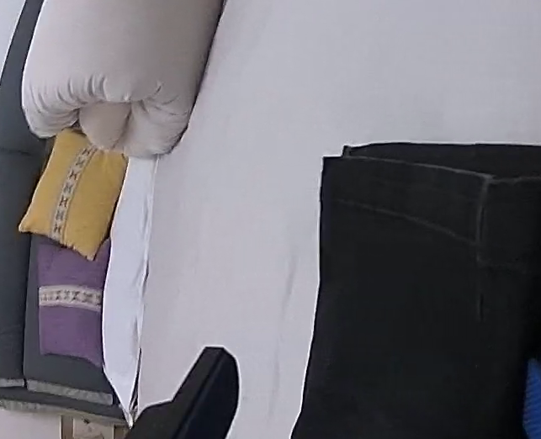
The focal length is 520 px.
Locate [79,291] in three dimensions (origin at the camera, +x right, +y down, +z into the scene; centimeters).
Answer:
(-67.6, 24.6, 171.0)

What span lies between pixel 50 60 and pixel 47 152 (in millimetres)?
1015

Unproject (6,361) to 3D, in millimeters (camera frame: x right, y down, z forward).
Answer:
(-1083, 551, 1825)

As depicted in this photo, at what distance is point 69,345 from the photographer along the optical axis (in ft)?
5.627

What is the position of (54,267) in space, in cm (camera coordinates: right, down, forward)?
(-78.7, 16.8, 174.4)

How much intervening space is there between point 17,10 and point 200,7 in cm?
144.4

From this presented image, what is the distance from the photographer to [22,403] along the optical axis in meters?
1.888

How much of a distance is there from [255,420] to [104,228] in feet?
4.728

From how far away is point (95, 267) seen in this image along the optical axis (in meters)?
1.737

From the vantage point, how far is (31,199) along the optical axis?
1.840 meters

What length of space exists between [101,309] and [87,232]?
26.5 centimetres

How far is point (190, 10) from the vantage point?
92.0 cm

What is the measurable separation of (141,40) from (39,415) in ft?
5.733

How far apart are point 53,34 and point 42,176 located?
1.019 metres

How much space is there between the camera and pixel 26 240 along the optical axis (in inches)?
72.10

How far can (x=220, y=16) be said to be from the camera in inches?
39.21

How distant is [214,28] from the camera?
0.987 metres

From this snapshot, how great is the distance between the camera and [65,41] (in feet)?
3.006
